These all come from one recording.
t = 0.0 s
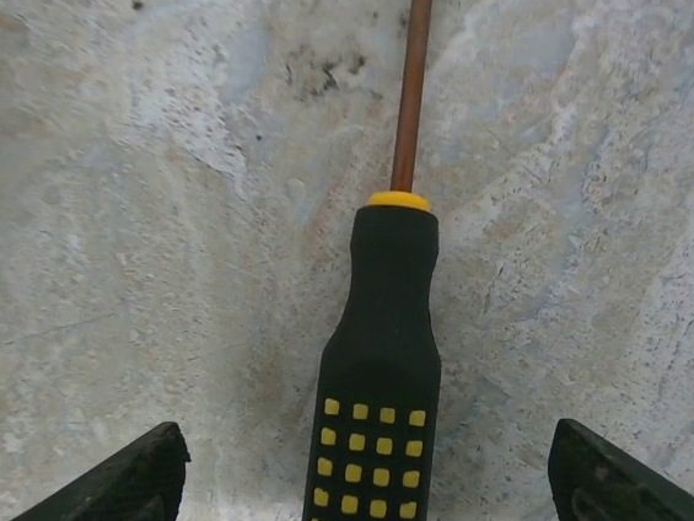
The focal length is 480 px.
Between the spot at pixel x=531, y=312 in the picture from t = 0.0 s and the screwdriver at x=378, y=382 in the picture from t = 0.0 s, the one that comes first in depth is the screwdriver at x=378, y=382 in the picture from t = 0.0 s.
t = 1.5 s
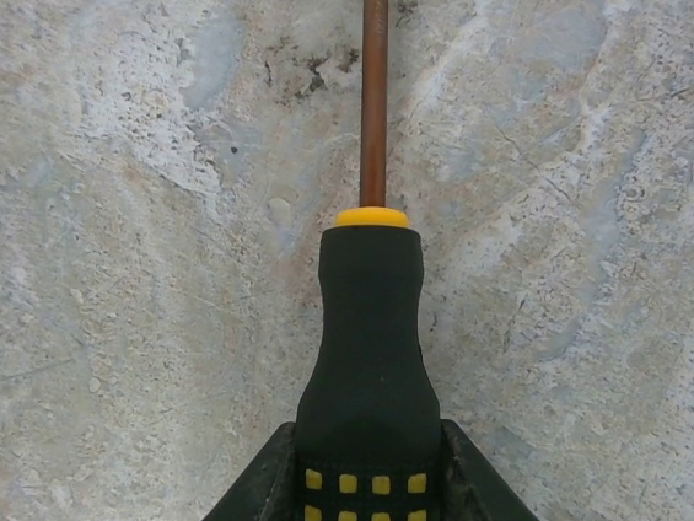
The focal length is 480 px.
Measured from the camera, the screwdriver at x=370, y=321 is 7.9 centimeters away.
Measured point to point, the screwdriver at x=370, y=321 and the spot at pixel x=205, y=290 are 4.0 centimeters apart.
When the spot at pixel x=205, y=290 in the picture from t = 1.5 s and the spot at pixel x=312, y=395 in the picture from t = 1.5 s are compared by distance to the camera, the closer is the spot at pixel x=312, y=395 in the picture from t = 1.5 s.
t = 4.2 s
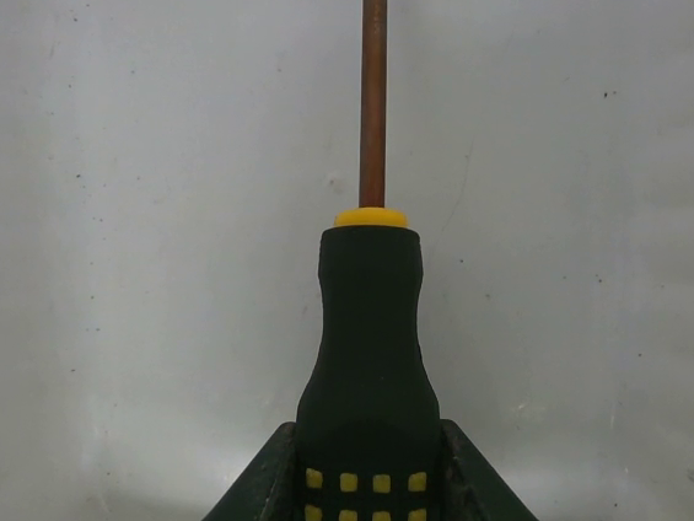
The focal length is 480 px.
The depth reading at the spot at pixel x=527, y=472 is 10.9 centimeters.
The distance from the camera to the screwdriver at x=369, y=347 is 7.9 centimeters.
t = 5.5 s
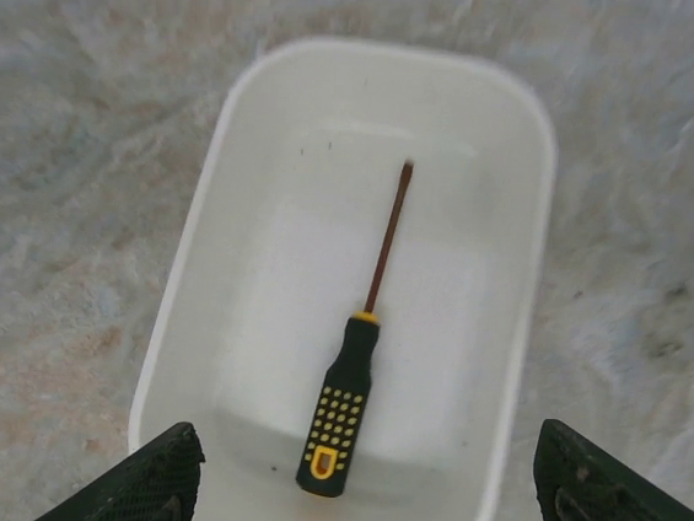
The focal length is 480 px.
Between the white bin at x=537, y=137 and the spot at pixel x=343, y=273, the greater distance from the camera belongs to the spot at pixel x=343, y=273.
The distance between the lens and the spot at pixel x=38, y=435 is 28.4 centimeters.
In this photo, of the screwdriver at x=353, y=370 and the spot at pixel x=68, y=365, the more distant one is the spot at pixel x=68, y=365.
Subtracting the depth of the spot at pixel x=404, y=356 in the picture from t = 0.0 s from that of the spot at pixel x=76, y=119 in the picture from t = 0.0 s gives 3.5 centimeters.
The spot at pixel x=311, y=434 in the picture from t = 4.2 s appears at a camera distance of 7.6 centimeters.
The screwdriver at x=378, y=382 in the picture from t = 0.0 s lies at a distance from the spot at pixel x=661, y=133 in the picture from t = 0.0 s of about 8.8 centimeters.
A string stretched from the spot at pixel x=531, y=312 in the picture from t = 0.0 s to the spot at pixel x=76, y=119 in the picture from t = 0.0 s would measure 12.3 centimeters.
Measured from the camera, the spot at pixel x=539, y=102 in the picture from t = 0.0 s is 11.3 centimeters away.
